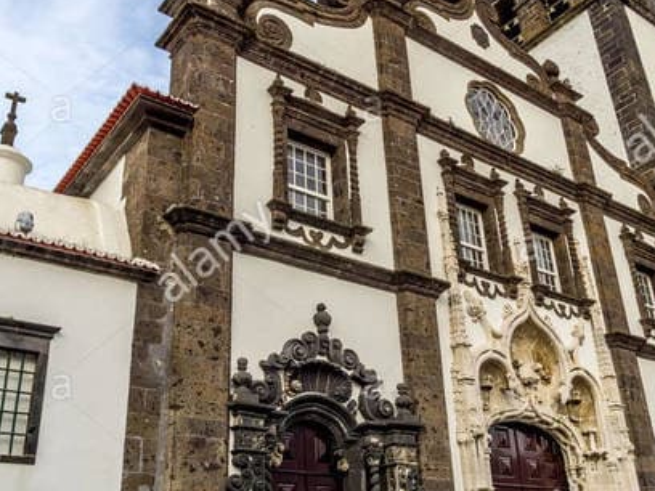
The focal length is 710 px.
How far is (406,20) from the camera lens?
1670cm

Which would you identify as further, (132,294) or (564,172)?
(564,172)

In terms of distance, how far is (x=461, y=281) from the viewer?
14.2 metres

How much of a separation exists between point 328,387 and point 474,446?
9.94ft

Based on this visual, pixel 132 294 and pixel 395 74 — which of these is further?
pixel 395 74

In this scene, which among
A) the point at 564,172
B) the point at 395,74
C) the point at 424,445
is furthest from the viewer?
the point at 564,172

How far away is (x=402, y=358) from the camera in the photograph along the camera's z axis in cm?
1254

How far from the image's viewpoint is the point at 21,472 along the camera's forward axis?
28.3 feet

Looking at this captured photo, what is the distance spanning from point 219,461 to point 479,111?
11.4 meters

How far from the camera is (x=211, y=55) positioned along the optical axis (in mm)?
12707

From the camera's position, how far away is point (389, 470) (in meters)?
11.1

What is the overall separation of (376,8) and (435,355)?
8.04 metres

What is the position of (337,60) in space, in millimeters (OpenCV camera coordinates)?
(233, -3778, 14957)

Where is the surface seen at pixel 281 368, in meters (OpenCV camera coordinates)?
(-0.70, 1.92, 10.95)

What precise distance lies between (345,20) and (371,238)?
512 cm

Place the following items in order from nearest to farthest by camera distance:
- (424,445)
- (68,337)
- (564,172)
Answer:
(68,337)
(424,445)
(564,172)

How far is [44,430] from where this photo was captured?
898 centimetres

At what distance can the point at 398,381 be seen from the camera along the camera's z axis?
40.3 ft

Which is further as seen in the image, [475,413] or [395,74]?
[395,74]

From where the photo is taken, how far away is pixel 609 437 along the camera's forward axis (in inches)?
583

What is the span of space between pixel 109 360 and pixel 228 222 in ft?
9.42

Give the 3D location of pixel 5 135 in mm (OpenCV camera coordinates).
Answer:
(-6693, -2250, 15277)

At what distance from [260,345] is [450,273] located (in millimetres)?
4691
